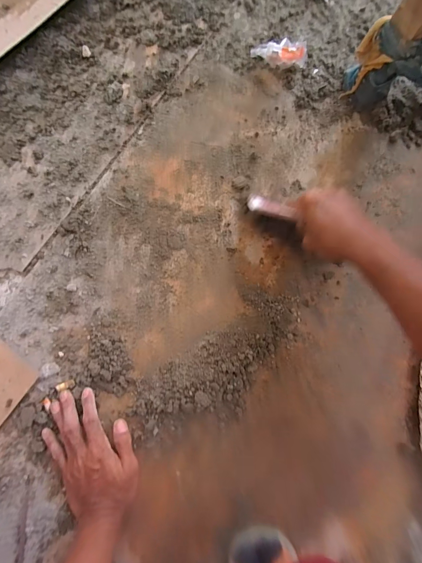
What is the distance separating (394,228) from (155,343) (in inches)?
18.78

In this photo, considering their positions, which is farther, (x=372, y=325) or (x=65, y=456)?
(x=372, y=325)

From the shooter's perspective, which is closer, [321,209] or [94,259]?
[321,209]

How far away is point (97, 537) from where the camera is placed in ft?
1.260

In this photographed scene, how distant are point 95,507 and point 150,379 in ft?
0.585

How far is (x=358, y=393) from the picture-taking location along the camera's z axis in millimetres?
505

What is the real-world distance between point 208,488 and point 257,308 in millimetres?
288

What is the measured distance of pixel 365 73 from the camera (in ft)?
1.799

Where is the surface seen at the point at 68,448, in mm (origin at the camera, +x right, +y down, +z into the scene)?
(-205, 241, 441)

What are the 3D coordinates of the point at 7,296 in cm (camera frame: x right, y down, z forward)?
(-33.7, 2.5, 50.7)

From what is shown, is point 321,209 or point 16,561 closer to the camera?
point 321,209

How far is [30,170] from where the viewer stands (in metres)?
0.538

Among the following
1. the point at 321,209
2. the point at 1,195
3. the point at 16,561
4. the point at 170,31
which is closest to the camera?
the point at 321,209

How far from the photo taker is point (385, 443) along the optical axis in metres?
0.493

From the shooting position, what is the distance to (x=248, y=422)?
0.490 meters

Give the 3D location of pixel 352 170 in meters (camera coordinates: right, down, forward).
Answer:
(0.268, -0.209, 0.577)

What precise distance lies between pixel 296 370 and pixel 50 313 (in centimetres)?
41.5

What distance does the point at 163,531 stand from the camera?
0.459 m

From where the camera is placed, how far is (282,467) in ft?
1.593

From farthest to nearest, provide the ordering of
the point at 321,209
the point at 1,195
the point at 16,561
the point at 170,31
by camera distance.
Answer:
the point at 170,31, the point at 1,195, the point at 16,561, the point at 321,209

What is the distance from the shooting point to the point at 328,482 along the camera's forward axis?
481 mm

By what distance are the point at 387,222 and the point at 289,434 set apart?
41.4cm

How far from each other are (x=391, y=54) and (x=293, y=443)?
64.5 cm
